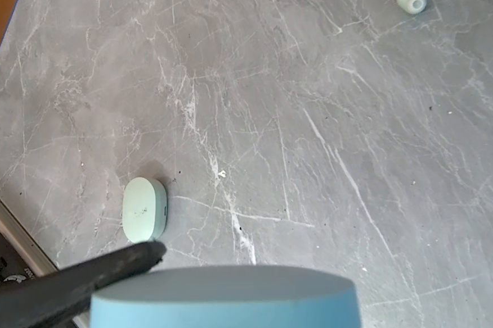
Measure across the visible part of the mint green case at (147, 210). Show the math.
Actual span ≈ 4.4 cm
Edge pixels: (122, 209), (167, 211)
Span in the image = √((167 − 122)² + (211 − 209)²) = 45 px
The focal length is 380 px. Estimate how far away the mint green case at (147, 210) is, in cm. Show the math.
Distance from the camera = focal length × actual span ÷ span in the image = 380 × 4.4 ÷ 45 = 37.2 cm
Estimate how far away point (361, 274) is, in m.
0.284
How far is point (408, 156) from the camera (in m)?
0.277
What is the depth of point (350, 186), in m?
0.294
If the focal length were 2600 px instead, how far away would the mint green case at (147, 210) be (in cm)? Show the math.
Distance from the camera = focal length × actual span ÷ span in the image = 2600 × 4.4 ÷ 45 = 254.2 cm
